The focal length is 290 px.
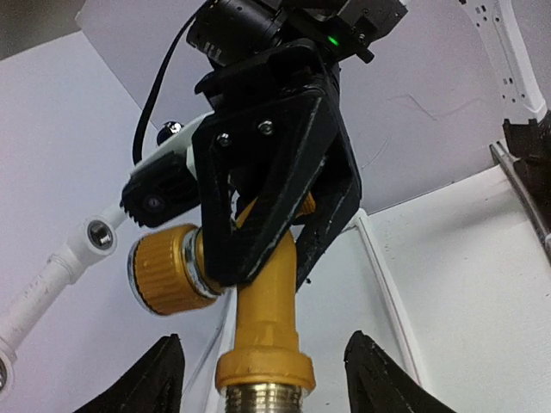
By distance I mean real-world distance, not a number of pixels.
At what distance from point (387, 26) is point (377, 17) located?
0.036 feet

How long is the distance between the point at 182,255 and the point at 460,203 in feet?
1.92

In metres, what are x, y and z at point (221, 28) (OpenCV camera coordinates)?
(-0.031, -0.113, 0.169)

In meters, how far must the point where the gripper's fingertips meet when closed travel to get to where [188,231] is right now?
0.05

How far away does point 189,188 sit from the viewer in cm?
17.8

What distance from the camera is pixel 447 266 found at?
422 millimetres

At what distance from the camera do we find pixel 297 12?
18.0cm

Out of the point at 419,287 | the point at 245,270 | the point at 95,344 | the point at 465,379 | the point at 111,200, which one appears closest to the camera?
the point at 245,270

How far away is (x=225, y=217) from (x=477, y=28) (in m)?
0.43

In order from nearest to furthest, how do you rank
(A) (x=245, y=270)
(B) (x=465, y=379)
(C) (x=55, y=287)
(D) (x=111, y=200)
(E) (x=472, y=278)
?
(A) (x=245, y=270)
(C) (x=55, y=287)
(B) (x=465, y=379)
(E) (x=472, y=278)
(D) (x=111, y=200)

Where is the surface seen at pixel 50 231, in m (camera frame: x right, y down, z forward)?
(-0.460, 0.063, 0.501)

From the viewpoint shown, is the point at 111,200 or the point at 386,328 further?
the point at 111,200

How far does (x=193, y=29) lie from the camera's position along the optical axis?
0.17 metres

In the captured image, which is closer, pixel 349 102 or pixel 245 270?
pixel 245 270

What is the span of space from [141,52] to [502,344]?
0.97m

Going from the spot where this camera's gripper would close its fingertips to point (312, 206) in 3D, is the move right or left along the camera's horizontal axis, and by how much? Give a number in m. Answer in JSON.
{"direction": "right", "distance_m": 0.021}

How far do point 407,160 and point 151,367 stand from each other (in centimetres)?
66.9

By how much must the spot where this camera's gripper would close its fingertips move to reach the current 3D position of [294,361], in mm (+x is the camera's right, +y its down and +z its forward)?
(7, -8, -22)

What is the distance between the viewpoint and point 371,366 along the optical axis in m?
0.07

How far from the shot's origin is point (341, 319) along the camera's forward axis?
49.0cm

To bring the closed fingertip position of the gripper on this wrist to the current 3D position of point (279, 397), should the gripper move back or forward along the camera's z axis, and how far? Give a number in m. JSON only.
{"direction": "back", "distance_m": 0.028}

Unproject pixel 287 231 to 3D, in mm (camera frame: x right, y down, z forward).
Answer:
(7, 11, 107)

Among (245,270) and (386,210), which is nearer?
(245,270)

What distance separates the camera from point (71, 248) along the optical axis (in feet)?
0.70

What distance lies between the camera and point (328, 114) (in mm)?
114

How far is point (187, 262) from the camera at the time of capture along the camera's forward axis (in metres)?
0.10

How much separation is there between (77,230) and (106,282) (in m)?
0.42
